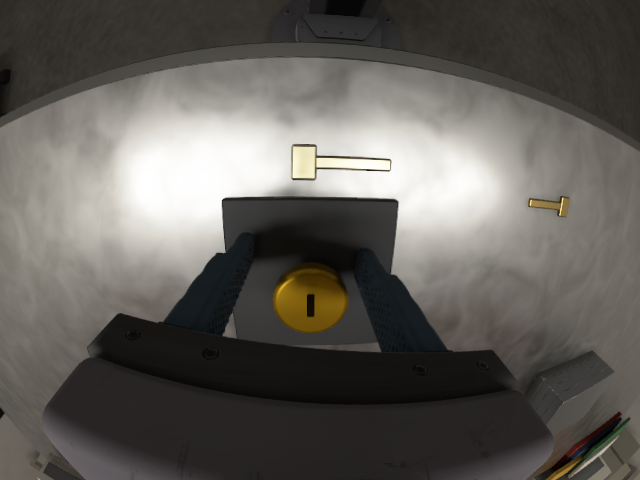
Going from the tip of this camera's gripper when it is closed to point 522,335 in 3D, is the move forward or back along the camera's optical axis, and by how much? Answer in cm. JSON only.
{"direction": "forward", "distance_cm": 6.1}

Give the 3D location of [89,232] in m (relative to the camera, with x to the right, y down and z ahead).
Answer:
(-0.217, -0.007, 0.201)

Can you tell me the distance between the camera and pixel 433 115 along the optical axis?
0.19 m

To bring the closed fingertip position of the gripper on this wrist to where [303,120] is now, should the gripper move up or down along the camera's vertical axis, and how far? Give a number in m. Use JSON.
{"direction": "up", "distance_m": 0.096}

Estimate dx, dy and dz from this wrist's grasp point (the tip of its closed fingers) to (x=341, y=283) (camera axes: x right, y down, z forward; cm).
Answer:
(2.5, 1.7, -2.7)

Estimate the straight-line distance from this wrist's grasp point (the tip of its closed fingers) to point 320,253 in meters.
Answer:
0.01

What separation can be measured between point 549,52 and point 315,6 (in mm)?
1228

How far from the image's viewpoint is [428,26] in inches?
33.16

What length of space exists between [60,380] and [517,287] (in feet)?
2.14

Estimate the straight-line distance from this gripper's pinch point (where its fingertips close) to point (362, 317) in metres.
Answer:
0.07

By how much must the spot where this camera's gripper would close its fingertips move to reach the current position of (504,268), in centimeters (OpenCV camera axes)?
(19.3, 1.7, 2.7)

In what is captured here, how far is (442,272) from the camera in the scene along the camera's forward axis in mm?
231

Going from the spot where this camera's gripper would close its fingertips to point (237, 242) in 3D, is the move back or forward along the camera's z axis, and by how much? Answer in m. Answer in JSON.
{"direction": "back", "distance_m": 0.031}

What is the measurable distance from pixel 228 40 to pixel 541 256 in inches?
45.04

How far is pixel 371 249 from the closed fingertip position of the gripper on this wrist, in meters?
0.05

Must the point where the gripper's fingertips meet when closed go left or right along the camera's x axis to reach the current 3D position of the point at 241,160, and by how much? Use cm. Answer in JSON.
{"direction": "left", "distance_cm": 4.6}

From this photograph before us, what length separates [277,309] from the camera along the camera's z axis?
18.3cm

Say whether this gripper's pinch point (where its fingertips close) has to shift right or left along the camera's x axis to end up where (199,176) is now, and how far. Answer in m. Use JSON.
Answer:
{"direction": "left", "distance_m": 0.080}

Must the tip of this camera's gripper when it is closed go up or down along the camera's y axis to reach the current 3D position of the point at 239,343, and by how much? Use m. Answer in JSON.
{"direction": "down", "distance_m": 0.017}

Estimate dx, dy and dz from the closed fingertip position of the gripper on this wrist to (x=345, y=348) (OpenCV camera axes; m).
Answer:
(0.035, 0.091, 0.044)
